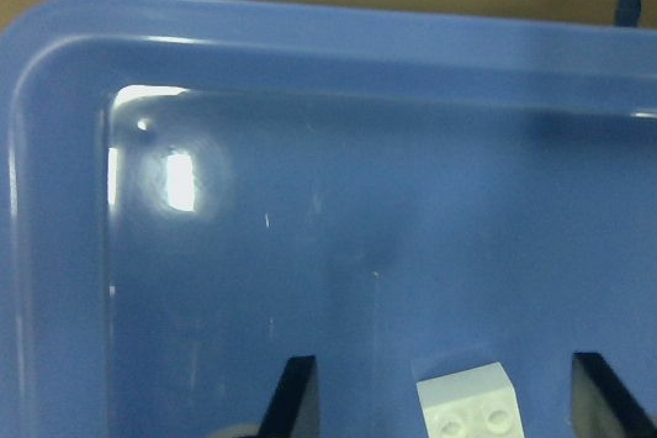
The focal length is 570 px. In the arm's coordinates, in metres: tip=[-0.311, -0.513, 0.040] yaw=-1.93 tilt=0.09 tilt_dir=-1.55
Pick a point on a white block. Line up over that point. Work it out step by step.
White block: at (470, 407)
Where the gripper would land: (422, 325)
Error right in the image ≈ 0.013 m
Error up in the image ≈ -0.023 m
Image right, in the arm's axes = (cos(yaw), sin(yaw)) = (cos(-1.93), sin(-1.93)) = (-0.352, -0.936)
Image up, in the arm's axes = (-sin(yaw), cos(yaw)) = (0.936, -0.352)
Move = error right · image right + error up · image up = 0.013 · (-0.352, -0.936) + (-0.023) · (0.936, -0.352) = (-0.026, -0.004) m
New position = tip + move = (-0.311, -0.513) + (-0.026, -0.004) = (-0.337, -0.517) m
Distance to move = √((-0.026)² + (-0.004)²) = 0.026 m
Already lined up (within 0.02 m)? 0.026 ≥ 0.02, so no
